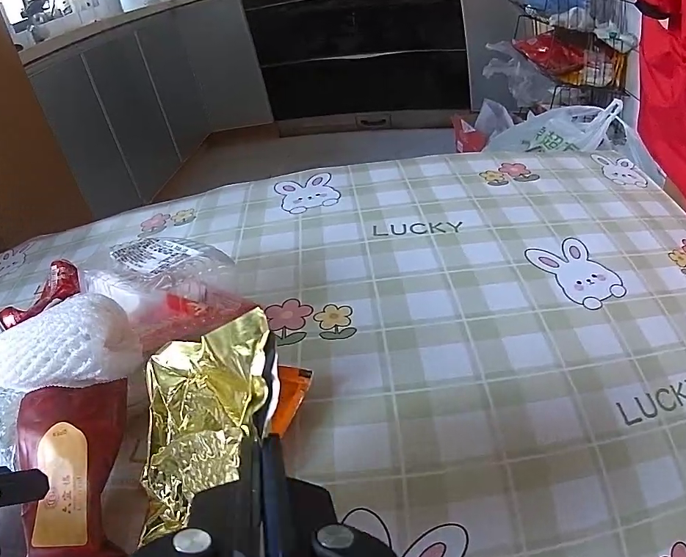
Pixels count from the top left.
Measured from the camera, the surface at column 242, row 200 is 0.560 m away.
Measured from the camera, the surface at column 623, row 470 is 0.231 m away.
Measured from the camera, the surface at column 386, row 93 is 1.920 m away.
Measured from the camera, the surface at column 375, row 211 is 0.493 m away.
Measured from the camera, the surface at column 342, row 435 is 0.280 m away.
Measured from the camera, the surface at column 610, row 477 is 0.230 m away.
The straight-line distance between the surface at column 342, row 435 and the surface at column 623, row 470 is 0.193 m.
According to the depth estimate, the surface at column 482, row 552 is 0.208 m from the camera.
